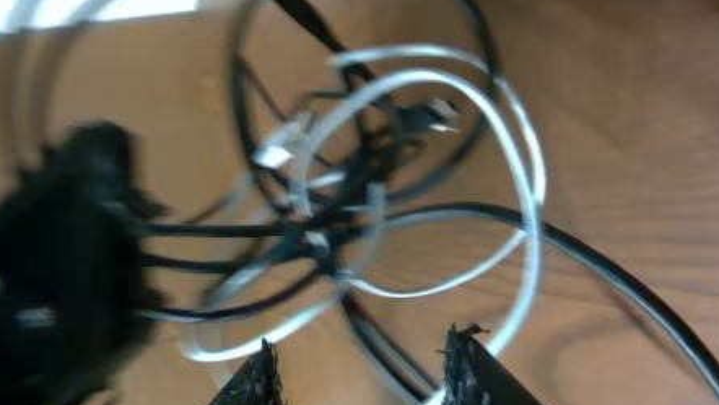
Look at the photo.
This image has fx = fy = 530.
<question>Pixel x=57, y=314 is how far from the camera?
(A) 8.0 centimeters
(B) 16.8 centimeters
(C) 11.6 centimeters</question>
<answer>(B)</answer>
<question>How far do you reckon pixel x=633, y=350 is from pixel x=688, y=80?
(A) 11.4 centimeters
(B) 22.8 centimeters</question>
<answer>(A)</answer>
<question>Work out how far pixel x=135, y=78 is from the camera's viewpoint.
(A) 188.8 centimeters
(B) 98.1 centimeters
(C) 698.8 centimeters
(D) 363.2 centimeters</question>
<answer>(B)</answer>
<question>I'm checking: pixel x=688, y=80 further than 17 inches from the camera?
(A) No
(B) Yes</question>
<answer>(A)</answer>
